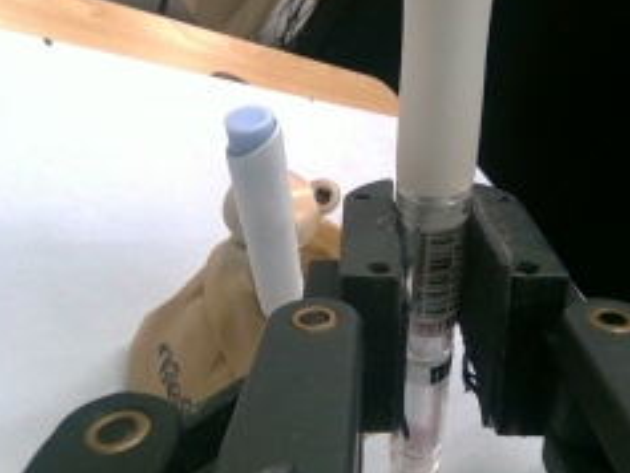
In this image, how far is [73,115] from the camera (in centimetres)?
29.6

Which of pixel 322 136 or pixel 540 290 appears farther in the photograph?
pixel 322 136

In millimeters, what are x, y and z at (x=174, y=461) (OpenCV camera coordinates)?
(-14, 22, 58)

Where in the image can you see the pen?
[442, 104]

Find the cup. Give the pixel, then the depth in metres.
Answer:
(203, 330), 0.174 metres

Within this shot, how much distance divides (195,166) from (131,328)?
0.389 feet

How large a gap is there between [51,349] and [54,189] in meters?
0.08

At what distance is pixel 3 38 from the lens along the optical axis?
0.31 m

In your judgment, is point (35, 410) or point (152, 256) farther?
point (152, 256)

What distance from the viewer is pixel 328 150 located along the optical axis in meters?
0.42

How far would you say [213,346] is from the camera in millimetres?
170

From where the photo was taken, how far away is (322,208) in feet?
0.54

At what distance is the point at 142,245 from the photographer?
0.859 feet

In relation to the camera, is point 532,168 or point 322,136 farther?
point 532,168

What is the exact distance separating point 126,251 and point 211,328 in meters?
0.10

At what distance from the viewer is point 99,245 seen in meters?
0.25

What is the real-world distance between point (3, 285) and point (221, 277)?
0.09 m

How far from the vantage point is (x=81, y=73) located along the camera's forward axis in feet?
1.05

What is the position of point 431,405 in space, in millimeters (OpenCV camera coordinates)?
(23, 32, 110)
